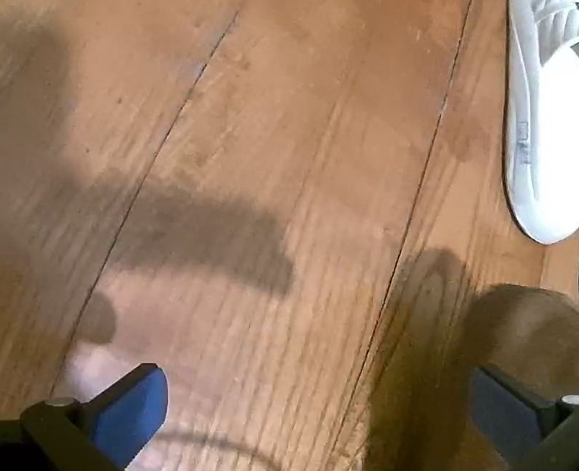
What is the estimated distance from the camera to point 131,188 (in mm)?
205

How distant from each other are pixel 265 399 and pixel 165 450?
0.051m

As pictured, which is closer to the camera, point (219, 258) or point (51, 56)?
point (51, 56)

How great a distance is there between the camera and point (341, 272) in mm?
257

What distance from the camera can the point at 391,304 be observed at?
27.3 centimetres

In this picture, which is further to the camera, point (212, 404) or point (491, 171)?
point (491, 171)

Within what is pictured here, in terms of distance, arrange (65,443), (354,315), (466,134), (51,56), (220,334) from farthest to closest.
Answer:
(466,134), (354,315), (220,334), (51,56), (65,443)

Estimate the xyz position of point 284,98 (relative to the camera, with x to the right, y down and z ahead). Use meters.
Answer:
(-0.003, -0.064, 0.247)

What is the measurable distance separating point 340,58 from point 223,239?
11.5 centimetres

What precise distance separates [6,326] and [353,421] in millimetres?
167

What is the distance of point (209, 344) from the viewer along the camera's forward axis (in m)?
0.218

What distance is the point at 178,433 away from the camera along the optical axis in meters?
0.207

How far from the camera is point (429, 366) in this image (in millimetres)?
286

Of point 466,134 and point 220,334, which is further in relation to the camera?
point 466,134

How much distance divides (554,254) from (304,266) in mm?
228

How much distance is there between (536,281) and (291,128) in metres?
0.218

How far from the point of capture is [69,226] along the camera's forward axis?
191 mm

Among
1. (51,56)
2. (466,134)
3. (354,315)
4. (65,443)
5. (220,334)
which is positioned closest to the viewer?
(65,443)

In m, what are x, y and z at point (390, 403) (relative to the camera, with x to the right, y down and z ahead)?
(0.052, 0.087, 0.269)

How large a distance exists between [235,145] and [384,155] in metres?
0.087

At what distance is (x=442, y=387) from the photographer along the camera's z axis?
0.946 ft

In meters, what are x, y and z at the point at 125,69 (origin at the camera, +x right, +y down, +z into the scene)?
(-0.067, -0.068, 0.207)

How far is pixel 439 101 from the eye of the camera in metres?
0.308
